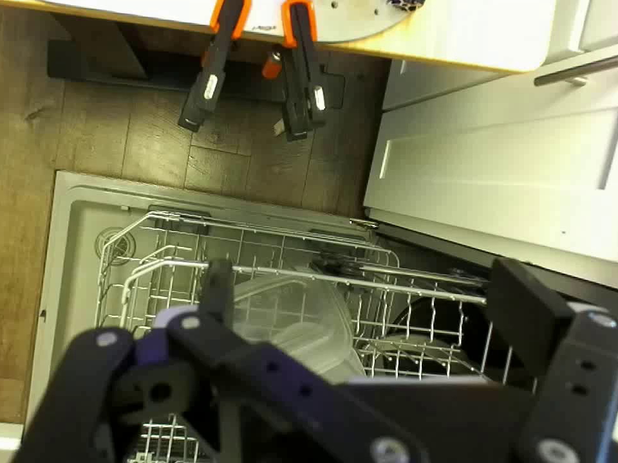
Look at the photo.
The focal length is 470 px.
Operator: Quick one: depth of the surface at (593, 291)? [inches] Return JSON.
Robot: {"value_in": 20.3}
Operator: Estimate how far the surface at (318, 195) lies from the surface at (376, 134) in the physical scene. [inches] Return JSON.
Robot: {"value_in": 8.9}
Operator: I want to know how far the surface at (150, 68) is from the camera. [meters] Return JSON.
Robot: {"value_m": 1.086}
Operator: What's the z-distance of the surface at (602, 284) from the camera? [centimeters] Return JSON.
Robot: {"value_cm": 51.0}
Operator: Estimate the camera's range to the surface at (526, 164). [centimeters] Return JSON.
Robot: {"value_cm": 63.0}
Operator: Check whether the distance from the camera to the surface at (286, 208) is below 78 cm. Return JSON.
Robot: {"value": false}
